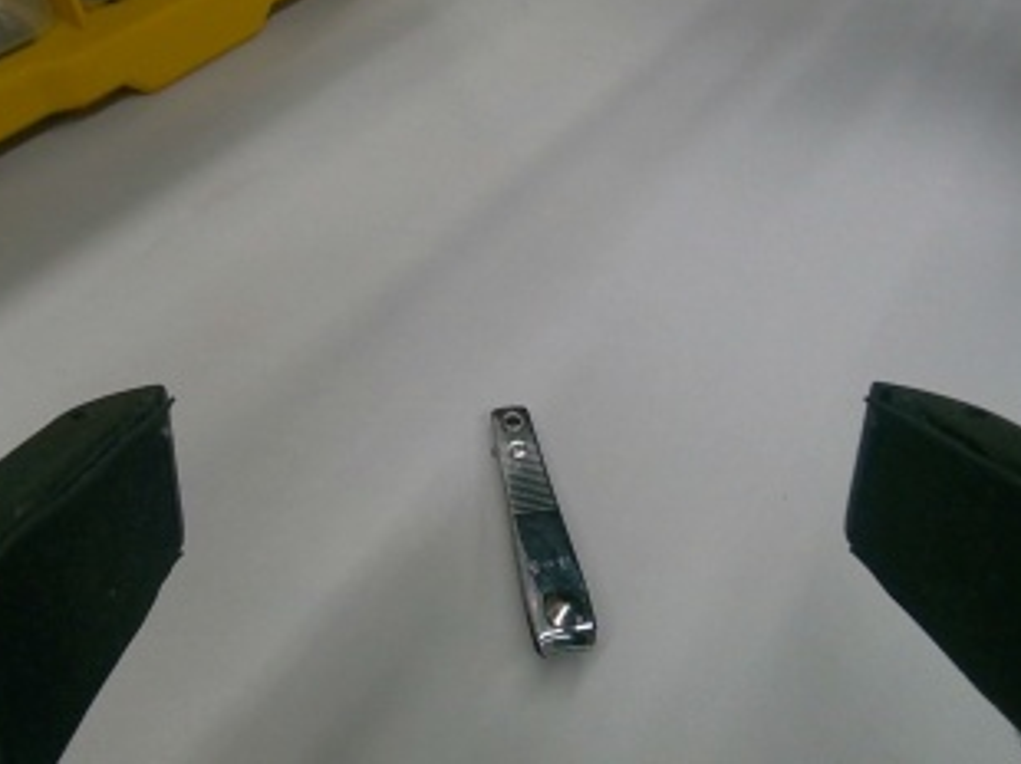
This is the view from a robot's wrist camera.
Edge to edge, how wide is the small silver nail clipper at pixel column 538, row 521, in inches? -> 0.4 inches
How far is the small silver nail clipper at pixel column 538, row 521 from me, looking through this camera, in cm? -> 14.7 centimetres
